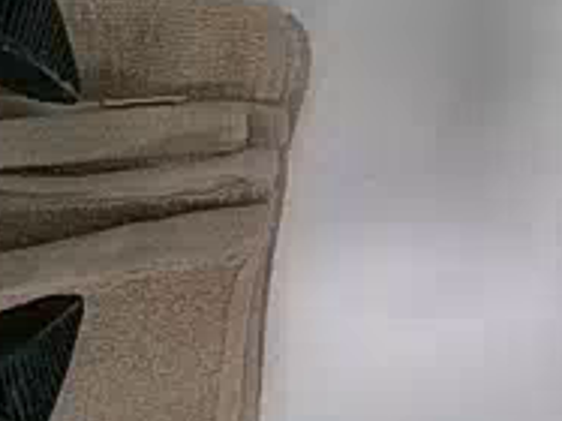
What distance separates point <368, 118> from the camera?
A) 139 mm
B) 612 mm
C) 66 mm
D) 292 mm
D) 292 mm

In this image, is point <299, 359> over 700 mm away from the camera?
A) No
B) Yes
A) No

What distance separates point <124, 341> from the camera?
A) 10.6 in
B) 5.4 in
A) 10.6 in

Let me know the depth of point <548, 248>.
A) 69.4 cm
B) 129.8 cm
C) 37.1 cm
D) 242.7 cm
C) 37.1 cm

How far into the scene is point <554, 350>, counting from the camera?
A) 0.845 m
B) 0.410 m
B) 0.410 m

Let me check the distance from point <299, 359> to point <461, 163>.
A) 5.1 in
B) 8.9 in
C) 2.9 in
A) 5.1 in

